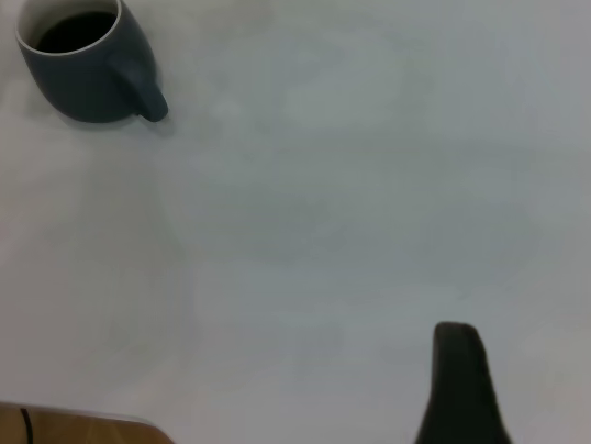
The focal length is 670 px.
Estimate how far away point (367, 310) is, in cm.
50.4
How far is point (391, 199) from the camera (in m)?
0.551
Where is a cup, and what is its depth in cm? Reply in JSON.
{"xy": [80, 65], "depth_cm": 52.4}
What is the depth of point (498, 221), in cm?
54.3
